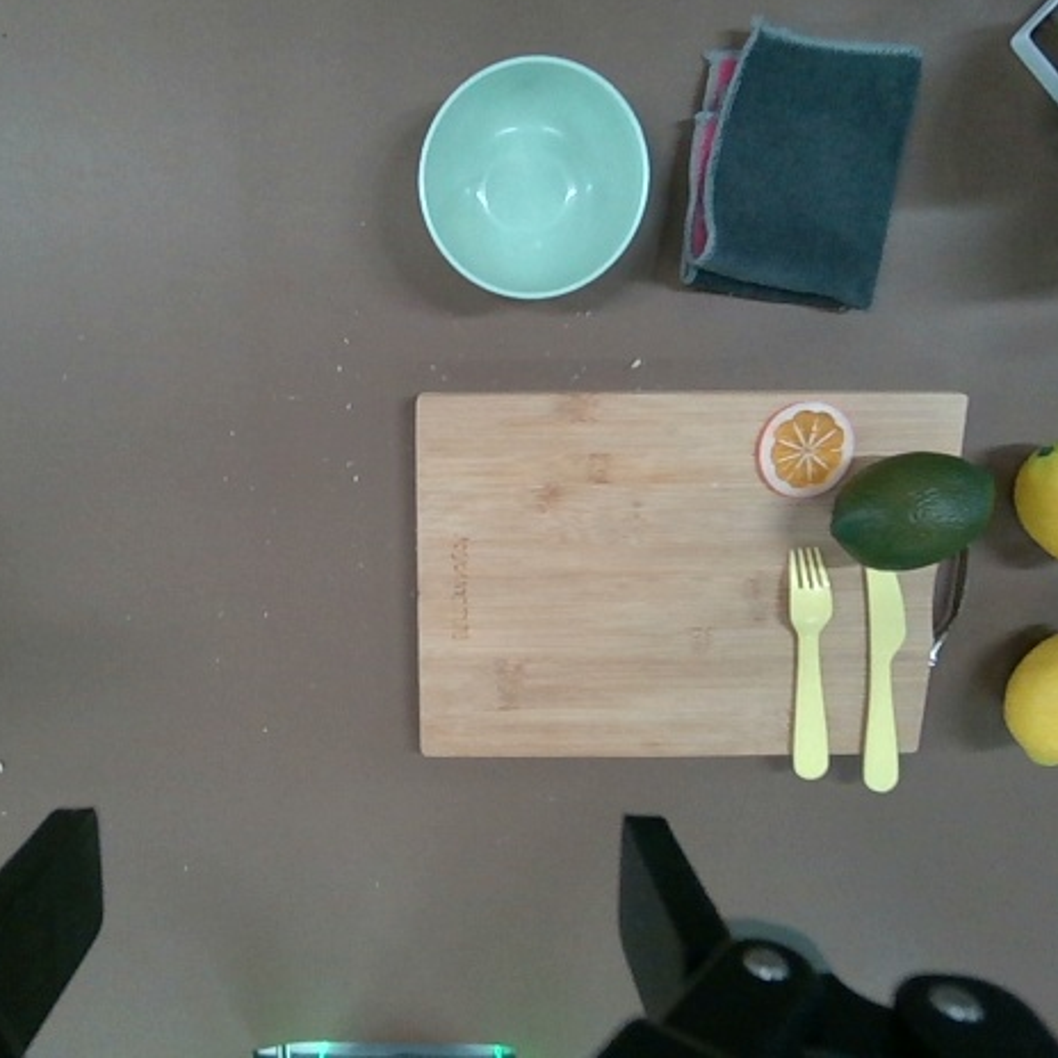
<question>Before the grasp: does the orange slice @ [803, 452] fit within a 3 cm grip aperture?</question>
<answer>no</answer>
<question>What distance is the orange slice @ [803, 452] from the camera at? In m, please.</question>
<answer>0.524 m</answer>
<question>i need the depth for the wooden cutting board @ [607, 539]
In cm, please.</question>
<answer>54.5 cm</answer>
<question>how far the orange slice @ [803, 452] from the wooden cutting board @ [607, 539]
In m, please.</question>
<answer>0.126 m</answer>
